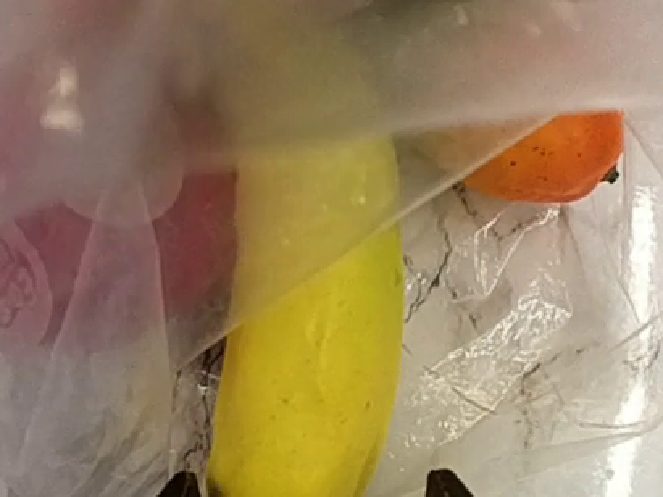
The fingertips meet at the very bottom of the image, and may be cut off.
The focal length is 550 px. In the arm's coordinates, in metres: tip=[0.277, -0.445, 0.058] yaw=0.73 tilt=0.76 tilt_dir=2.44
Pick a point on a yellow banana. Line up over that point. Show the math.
Yellow banana: pixel (307, 409)
Where the gripper would land: (313, 494)
Offset right in the picture ≈ 0.000 m
Offset up in the picture ≈ 0.017 m
Picture right, in the arm's axes = (cos(yaw), sin(yaw)) = (cos(0.73), sin(0.73)) = (0.745, 0.667)
Picture up, in the arm's axes = (-sin(yaw), cos(yaw)) = (-0.667, 0.745)
Move = offset right * picture right + offset up * picture up = 0.000 * (0.745, 0.667) + 0.017 * (-0.667, 0.745) = (-0.011, 0.013) m
Target = tip + move = (0.277, -0.445) + (-0.011, 0.013) = (0.266, -0.432) m
Distance to move = sqrt((-0.011)^2 + 0.013^2) = 0.017 m
Lined up to begin with (within 0.02 m)? 0.017 < 0.02, so yes
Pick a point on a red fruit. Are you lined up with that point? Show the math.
Red fruit: pixel (89, 265)
Where the gripper would land: (313, 494)
Offset right in the picture ≈ -0.083 m
Offset up in the picture ≈ 0.059 m
Picture right, in the arm's axes = (cos(yaw), sin(yaw)) = (cos(0.73), sin(0.73)) = (0.745, 0.667)
Picture up, in the arm's axes = (-sin(yaw), cos(yaw)) = (-0.667, 0.745)
Move = offset right * picture right + offset up * picture up = -0.083 * (0.745, 0.667) + 0.059 * (-0.667, 0.745) = (-0.101, -0.011) m
Target = tip + move = (0.277, -0.445) + (-0.101, -0.011) = (0.176, -0.456) m
Distance to move = sqrt((-0.101)^2 + (-0.011)^2) = 0.102 m
Lined up (within 0.02 m)? 0.102 >= 0.02, so no
